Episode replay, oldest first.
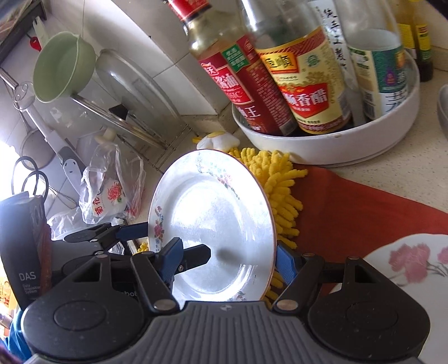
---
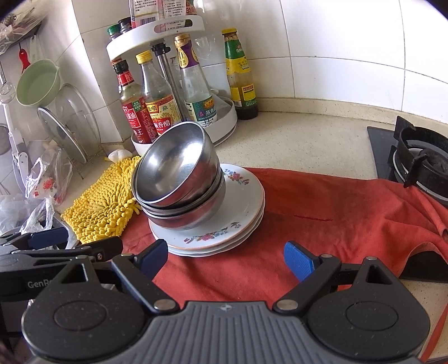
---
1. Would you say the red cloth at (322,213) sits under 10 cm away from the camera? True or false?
false
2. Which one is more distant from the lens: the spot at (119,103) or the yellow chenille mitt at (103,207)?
the spot at (119,103)
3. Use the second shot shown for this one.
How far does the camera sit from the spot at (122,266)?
7.7 cm
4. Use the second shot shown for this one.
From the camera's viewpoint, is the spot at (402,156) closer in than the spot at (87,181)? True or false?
true
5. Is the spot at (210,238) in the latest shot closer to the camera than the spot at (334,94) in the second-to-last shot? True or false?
false
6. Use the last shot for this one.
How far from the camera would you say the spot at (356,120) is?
46.8 cm
